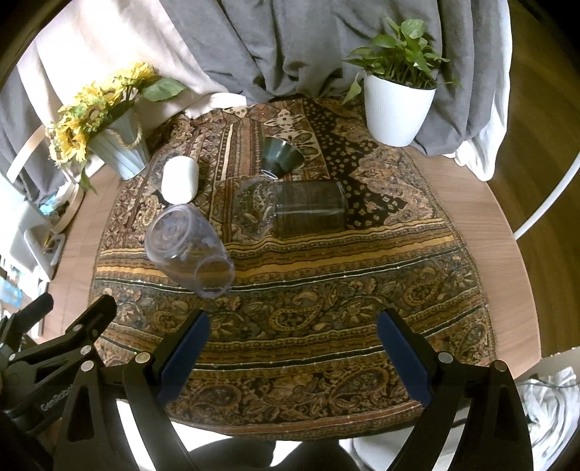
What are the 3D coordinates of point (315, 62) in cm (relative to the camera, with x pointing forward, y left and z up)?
(32.4, -4.6, 36.4)

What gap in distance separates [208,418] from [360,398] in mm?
181

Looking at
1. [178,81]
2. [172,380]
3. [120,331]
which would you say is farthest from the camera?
[178,81]

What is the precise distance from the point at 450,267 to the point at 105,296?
1.278ft

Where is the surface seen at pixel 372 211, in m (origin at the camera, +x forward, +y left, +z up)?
(0.322, -0.121, 0.055)

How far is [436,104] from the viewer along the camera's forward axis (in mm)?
308

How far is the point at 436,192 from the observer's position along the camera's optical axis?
0.33m

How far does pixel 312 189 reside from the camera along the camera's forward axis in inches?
11.05

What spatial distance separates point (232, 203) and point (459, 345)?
15.83 inches

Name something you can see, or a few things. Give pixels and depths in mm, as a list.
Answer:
- white plant pot (396, 108): 311 mm

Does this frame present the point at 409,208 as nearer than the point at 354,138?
Yes

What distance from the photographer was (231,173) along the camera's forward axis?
0.39m

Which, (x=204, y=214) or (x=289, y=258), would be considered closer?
(x=289, y=258)

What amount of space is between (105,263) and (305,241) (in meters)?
0.38

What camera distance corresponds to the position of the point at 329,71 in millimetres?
349

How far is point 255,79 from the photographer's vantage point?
0.39 metres

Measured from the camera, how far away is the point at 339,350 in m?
0.23

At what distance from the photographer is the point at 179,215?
0.616 feet
